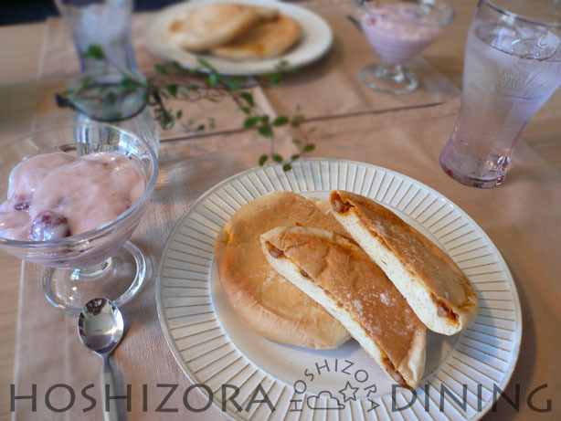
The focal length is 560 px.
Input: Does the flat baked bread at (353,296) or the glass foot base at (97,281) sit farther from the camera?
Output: The glass foot base
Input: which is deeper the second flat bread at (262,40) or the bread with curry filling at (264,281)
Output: The second flat bread
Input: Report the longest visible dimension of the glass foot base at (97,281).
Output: Approximately 2.7 inches
